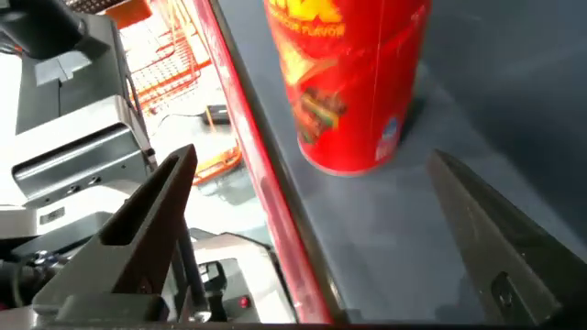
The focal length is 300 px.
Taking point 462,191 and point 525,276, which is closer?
point 525,276

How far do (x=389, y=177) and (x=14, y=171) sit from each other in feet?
1.36

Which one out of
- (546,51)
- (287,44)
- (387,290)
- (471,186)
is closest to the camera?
(471,186)

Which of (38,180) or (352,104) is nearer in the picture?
(352,104)

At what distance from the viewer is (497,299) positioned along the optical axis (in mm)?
82

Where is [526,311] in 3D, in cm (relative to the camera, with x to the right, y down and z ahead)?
(5.6, 3.5, 7.1)

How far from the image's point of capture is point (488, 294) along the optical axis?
8.6cm

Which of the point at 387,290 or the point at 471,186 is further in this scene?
the point at 387,290

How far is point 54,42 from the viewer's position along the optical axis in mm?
410

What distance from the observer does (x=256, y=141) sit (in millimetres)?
223

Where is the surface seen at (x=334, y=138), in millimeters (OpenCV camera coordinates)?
(23, -14, 166)

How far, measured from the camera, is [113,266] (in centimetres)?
7.0

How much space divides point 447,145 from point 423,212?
0.05 meters

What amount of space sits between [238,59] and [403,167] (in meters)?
0.16

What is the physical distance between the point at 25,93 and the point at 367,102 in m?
0.49

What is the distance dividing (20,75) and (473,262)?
57.3 centimetres

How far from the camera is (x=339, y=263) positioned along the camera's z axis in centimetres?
17.5

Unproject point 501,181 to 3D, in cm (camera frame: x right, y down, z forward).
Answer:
(12.7, 1.0, 18.2)

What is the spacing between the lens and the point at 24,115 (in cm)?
39.1

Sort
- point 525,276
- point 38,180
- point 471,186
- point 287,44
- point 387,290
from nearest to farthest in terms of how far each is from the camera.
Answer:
point 525,276
point 471,186
point 287,44
point 387,290
point 38,180

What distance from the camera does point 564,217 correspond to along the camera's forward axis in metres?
0.17

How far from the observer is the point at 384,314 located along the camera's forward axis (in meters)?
0.16

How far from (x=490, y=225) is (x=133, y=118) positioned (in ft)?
1.31
